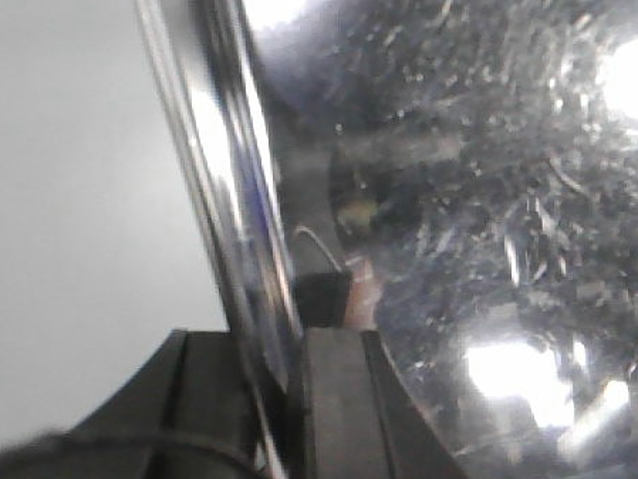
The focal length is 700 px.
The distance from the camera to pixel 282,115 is 5.7 inches.
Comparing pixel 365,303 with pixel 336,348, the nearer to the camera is pixel 336,348.
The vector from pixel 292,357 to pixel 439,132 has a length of 2.4 inches.
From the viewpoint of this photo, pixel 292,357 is 4.9 inches away.
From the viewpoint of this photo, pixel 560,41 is 5.9 inches away.
